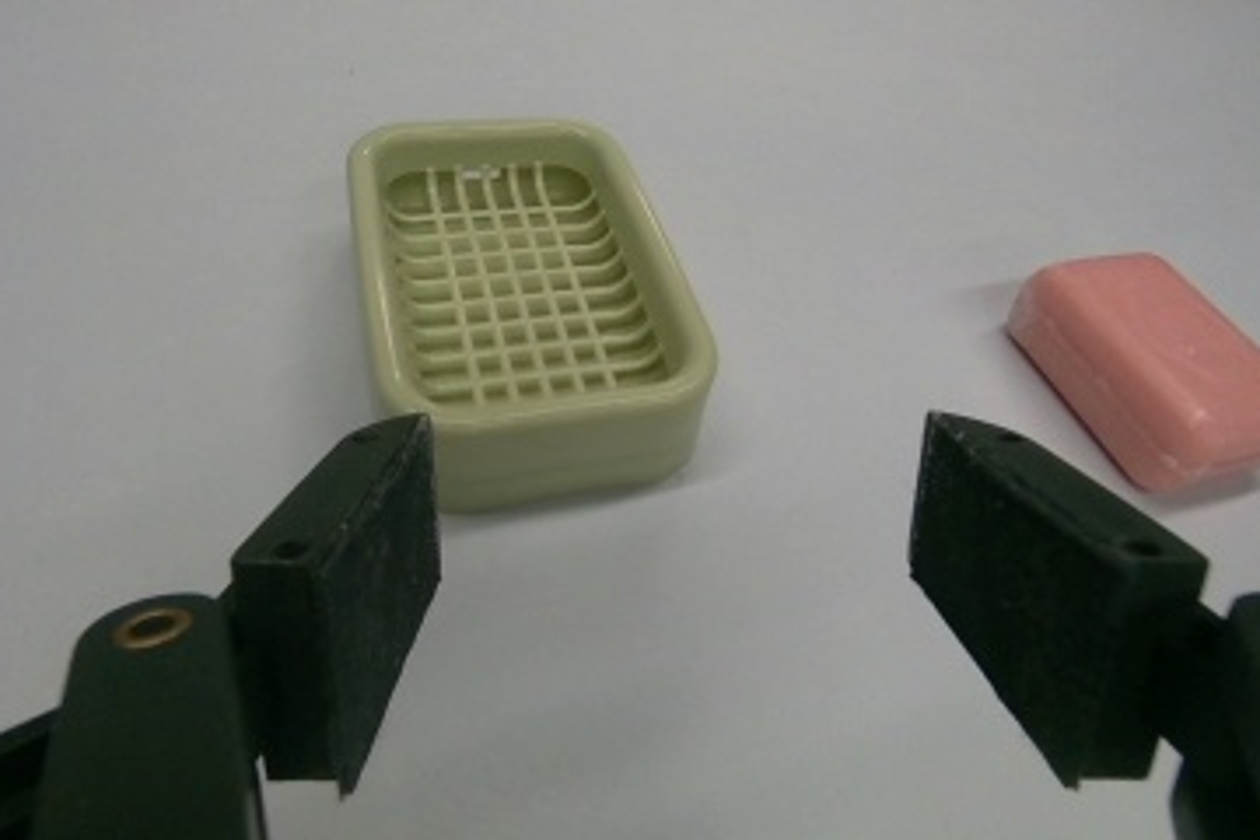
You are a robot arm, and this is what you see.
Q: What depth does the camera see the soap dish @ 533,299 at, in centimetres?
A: 21.7
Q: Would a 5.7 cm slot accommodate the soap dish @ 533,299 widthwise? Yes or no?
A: No
